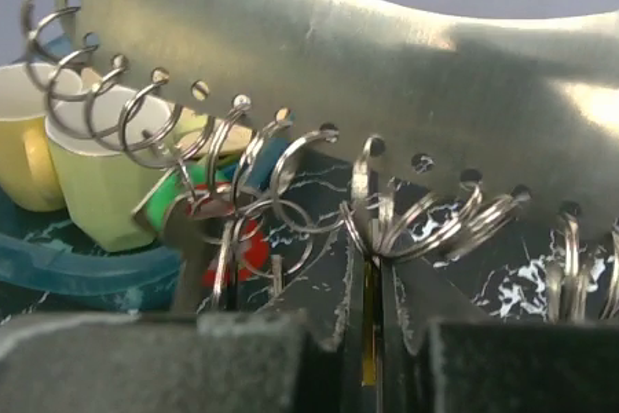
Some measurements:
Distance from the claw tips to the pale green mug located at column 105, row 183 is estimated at 28 centimetres.
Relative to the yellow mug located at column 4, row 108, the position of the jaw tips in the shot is lower.
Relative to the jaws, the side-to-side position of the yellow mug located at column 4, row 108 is 27 centimetres to the left.
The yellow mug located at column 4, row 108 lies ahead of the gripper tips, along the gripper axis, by 20 centimetres.
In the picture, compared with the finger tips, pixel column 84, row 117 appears higher.
